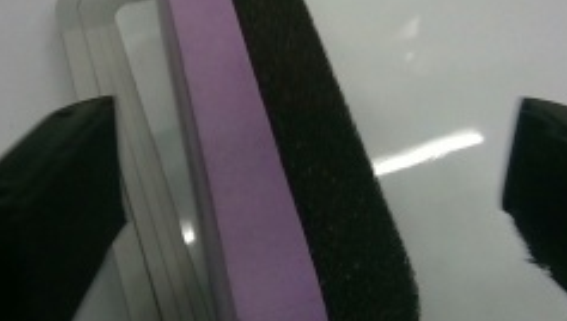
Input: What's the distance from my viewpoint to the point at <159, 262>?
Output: 129 mm
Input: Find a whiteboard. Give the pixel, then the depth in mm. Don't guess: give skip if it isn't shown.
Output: <525, 39>, 176 mm
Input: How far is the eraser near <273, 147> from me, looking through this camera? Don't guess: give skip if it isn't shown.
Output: 88 mm
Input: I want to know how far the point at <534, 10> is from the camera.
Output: 182 mm
